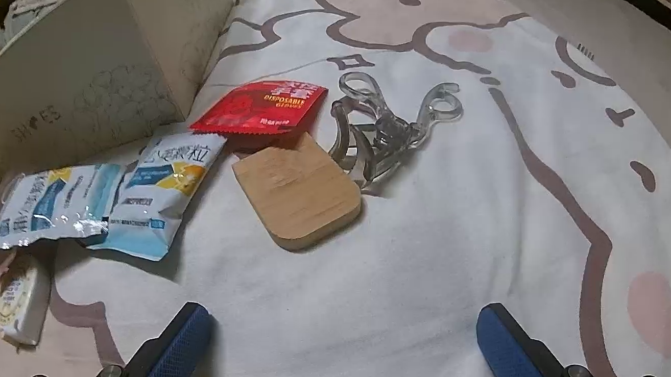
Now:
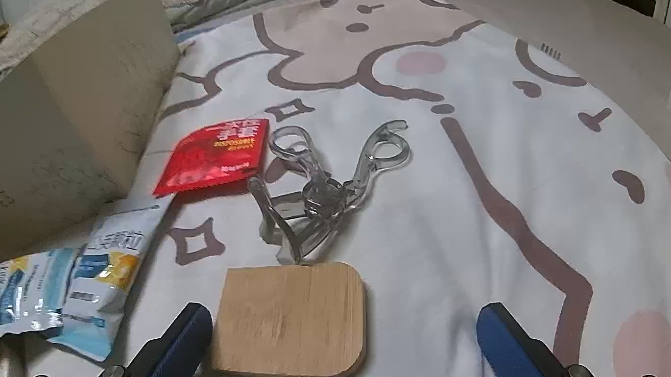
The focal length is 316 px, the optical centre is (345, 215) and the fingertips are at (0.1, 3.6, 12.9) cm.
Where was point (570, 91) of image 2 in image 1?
[600, 88]
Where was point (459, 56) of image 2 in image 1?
[504, 41]
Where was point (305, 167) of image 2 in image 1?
[374, 107]
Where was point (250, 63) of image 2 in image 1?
[307, 18]
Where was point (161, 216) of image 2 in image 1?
[225, 139]
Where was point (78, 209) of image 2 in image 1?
[130, 130]
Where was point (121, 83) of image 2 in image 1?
[187, 17]
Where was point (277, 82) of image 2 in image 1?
[336, 37]
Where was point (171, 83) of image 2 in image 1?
[228, 27]
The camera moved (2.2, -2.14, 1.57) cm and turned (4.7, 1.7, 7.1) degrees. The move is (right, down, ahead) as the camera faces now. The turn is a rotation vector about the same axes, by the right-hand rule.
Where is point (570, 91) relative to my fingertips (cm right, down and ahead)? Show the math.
Match in image 1: (600, 88)
Lens distortion: too large to triangulate
Depth ≈ 16.9 cm
Right of the camera ≈ 15.9 cm
Down from the camera ≈ -8.9 cm
From the fingertips = (right, down, depth) − fingertips = (15.9, -8.9, 16.9) − (0.1, 3.6, 12.9) = (15.8, -12.5, 4.0) cm
Between the fingers? no
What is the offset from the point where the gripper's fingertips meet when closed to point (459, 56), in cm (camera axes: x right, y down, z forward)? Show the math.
Match in image 1: (504, 41)
Lens distortion: too large to triangulate
Depth ≈ 21.9 cm
Right of the camera ≈ 9.1 cm
Down from the camera ≈ -12.8 cm
From the fingertips = (right, down, depth) − fingertips = (9.1, -12.8, 21.9) − (0.1, 3.6, 12.9) = (9.0, -16.4, 9.0) cm
Between the fingers? no
